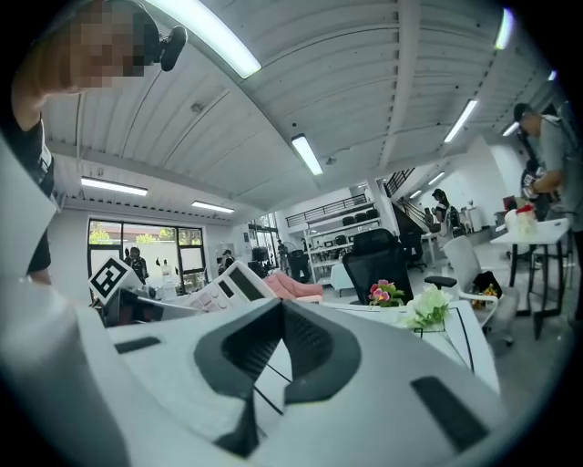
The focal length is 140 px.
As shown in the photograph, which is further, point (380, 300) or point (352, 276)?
point (352, 276)

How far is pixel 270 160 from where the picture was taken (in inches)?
94.76

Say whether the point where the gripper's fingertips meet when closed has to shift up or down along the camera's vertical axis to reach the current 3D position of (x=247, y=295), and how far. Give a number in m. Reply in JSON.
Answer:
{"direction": "down", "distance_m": 0.029}

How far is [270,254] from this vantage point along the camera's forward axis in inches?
180.99

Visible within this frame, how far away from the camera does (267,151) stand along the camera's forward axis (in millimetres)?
2155

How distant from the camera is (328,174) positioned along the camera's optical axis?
3.309 metres

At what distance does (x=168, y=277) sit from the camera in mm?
2800

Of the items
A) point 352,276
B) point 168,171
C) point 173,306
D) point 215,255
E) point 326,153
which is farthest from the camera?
point 215,255

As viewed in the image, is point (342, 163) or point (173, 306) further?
point (342, 163)

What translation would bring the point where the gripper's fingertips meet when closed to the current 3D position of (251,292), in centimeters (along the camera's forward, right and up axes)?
(6.4, -3.6, -2.4)

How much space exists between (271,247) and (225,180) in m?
2.653

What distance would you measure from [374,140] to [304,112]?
161.5 centimetres

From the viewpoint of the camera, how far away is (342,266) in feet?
8.061

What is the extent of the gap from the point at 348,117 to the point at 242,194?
2.832 meters

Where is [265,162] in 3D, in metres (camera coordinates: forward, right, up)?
(2.442, -0.368, 1.351)

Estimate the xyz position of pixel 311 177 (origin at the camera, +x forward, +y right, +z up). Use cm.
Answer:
(301.6, 60.5, 130.0)

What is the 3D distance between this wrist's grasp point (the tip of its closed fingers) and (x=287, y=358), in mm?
402

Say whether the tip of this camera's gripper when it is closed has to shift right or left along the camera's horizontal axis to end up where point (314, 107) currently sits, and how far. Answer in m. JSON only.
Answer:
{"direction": "right", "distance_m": 0.411}

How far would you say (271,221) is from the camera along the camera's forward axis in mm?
4663

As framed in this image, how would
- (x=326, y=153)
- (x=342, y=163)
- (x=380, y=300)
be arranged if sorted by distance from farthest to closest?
(x=342, y=163)
(x=326, y=153)
(x=380, y=300)

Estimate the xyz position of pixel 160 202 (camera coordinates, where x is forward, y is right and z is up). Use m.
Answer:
(2.748, -3.142, 0.780)

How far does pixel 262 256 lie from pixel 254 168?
9.497 feet

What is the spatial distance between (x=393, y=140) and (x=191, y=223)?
5690 millimetres

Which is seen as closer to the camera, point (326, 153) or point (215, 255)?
point (326, 153)

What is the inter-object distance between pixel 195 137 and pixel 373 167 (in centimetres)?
406.3

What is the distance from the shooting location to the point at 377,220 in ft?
9.643

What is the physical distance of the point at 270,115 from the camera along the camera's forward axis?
149.4 centimetres
